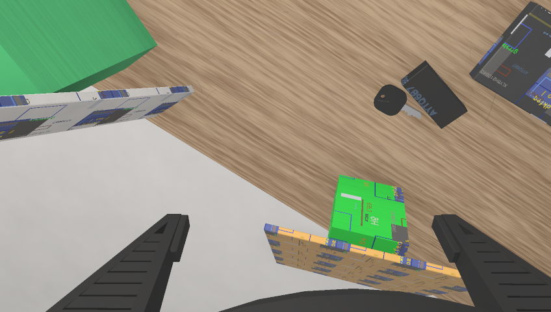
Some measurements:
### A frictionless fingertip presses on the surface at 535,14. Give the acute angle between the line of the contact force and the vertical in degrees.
1 degree

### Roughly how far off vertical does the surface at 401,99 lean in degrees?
90 degrees

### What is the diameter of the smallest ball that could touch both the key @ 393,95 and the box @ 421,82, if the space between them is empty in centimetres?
0.5 cm

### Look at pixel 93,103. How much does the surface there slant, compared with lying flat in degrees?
72 degrees

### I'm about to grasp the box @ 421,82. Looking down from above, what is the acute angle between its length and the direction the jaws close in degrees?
44 degrees

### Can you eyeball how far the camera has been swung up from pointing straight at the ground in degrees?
31 degrees

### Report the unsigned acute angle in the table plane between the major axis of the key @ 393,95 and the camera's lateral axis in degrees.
26 degrees

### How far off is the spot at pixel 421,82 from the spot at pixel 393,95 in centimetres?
2.9 cm

